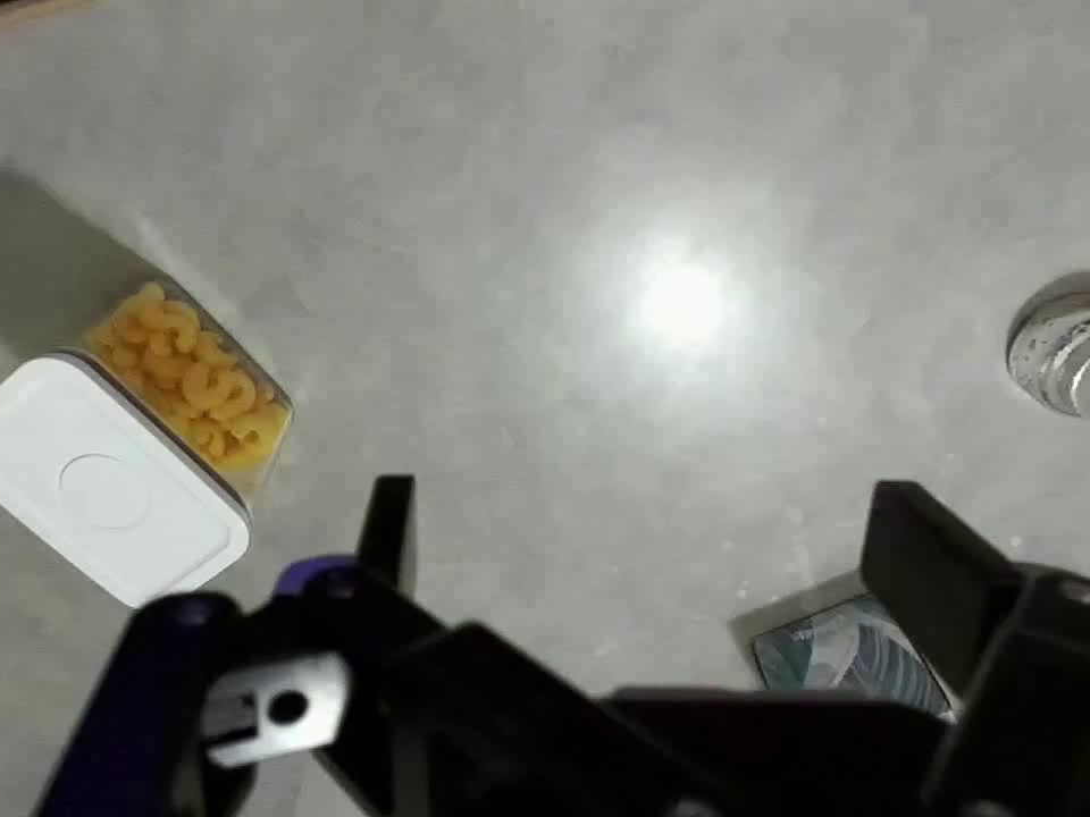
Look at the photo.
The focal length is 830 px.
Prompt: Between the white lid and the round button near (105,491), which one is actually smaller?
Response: The round button.

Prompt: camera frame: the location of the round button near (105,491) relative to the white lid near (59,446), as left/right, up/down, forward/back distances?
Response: 19 mm right / 27 mm down / 14 mm forward.

